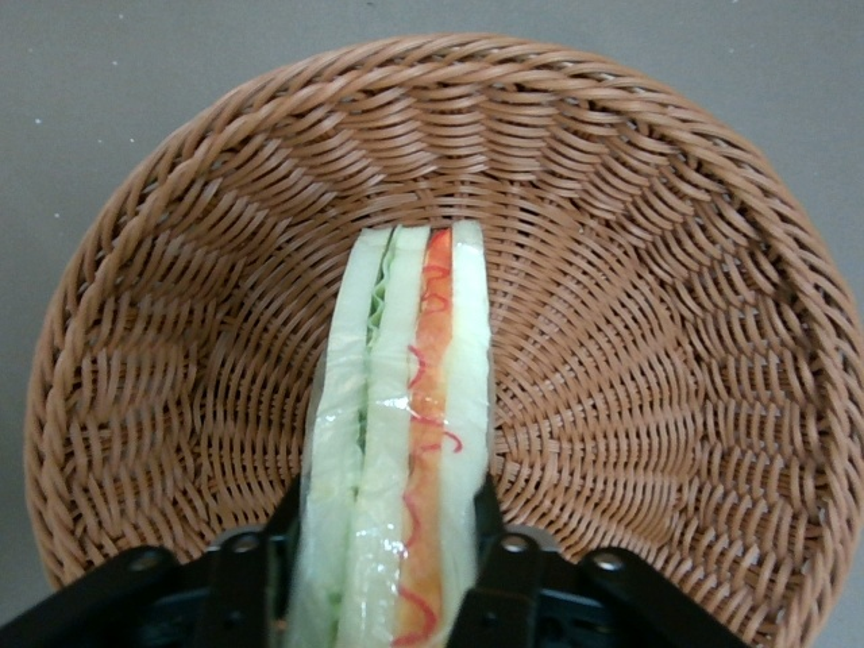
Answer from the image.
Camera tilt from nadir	8°
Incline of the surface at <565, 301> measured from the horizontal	1°
